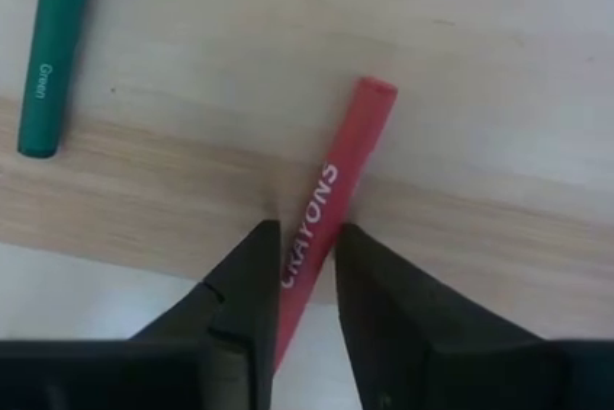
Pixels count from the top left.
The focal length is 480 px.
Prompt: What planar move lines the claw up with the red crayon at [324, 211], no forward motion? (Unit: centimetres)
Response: 0.4 cm right, 0.9 cm up

